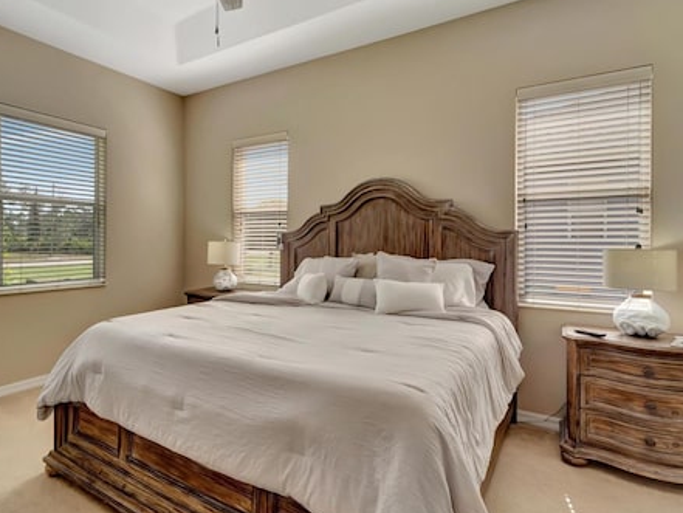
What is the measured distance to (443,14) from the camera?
3.25 metres

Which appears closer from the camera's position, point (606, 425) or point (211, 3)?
point (606, 425)

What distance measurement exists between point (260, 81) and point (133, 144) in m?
1.53

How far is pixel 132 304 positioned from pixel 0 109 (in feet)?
7.23

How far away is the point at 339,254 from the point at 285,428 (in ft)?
7.85

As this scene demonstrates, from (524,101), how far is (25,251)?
4.20m

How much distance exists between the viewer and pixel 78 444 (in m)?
2.08

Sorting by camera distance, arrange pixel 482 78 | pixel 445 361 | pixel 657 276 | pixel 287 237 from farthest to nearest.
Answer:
pixel 287 237 → pixel 482 78 → pixel 657 276 → pixel 445 361

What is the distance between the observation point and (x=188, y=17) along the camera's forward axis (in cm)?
365

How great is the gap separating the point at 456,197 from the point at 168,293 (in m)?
3.34

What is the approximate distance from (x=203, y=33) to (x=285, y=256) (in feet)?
7.34

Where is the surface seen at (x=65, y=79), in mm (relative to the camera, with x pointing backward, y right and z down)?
(-3455, -2550, -1634)

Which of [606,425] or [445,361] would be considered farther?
[606,425]

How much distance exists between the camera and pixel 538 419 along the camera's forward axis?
321 centimetres

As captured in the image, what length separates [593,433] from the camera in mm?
2649

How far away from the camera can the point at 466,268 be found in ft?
10.1

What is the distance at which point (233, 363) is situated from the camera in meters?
1.68

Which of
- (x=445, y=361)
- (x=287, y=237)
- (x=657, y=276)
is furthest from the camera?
(x=287, y=237)

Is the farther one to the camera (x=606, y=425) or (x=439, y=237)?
(x=439, y=237)

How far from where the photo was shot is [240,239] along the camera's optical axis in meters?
4.52

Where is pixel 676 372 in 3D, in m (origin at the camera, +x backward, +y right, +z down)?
(-2.46, 1.70, 0.59)

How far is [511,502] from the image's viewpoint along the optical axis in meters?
2.25

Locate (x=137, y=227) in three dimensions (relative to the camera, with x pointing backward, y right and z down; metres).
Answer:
(-4.28, -2.24, -0.32)
